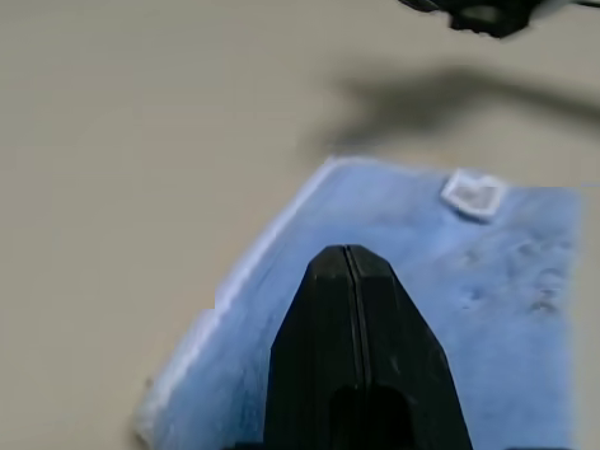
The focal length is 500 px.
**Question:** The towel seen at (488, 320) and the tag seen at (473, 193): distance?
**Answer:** About 7.1 centimetres.

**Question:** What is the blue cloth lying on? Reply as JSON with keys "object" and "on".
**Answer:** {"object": "blue cloth", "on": "plain beige surface"}

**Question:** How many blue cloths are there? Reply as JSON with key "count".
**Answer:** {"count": 1}

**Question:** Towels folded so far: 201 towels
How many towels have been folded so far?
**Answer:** 201 towels

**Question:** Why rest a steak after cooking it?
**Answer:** Resting lets the meat hold on to more of its juices when it is cut.

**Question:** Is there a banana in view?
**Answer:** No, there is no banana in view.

